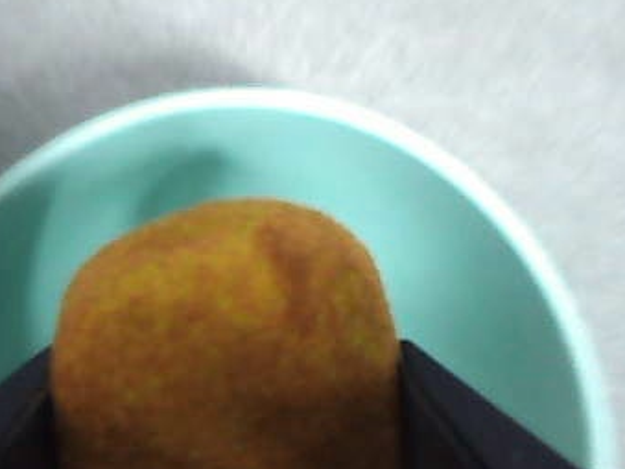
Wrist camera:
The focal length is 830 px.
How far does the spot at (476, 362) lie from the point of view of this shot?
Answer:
0.175 m
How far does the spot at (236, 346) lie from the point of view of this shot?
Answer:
0.110 m
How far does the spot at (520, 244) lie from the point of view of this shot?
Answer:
0.155 m
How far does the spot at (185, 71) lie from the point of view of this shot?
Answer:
0.199 m
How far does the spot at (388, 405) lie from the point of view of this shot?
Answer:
0.116 m
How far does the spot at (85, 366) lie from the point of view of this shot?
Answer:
0.109 m
